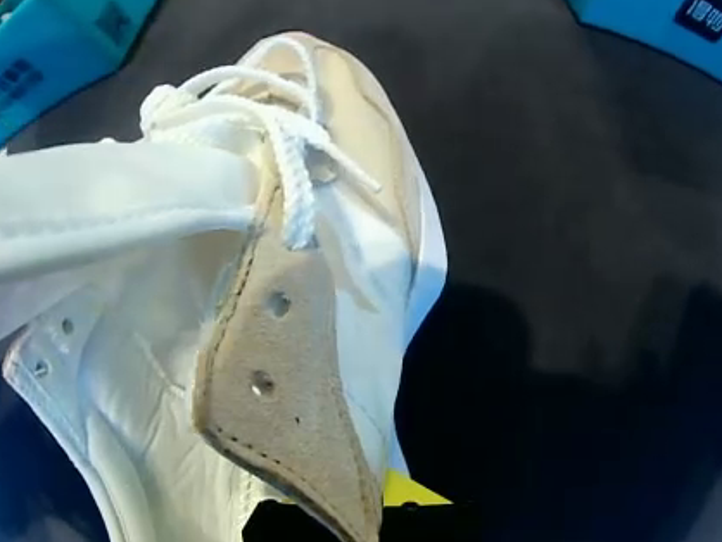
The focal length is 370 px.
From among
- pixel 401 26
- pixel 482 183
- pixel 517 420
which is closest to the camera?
pixel 517 420

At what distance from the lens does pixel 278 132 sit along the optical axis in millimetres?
100

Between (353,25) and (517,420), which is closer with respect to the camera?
(517,420)

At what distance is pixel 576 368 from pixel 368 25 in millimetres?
263

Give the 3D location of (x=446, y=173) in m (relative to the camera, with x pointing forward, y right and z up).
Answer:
(0.192, 0.046, 0.055)

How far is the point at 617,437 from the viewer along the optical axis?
14.9 cm

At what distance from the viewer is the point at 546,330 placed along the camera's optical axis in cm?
16.8

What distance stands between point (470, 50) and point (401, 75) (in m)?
0.05

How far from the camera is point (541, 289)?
17.3 cm

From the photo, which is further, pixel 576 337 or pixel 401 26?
pixel 401 26

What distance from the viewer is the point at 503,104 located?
0.648 feet

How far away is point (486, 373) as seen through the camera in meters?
0.17

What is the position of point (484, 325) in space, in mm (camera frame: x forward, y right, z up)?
(173, 62, -26)

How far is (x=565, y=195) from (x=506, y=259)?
56 mm

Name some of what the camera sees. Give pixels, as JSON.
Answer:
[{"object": "shoe", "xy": [164, 308]}]

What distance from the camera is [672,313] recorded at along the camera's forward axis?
0.16 m

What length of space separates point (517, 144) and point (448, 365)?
13.3cm

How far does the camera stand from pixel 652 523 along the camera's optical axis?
0.428ft
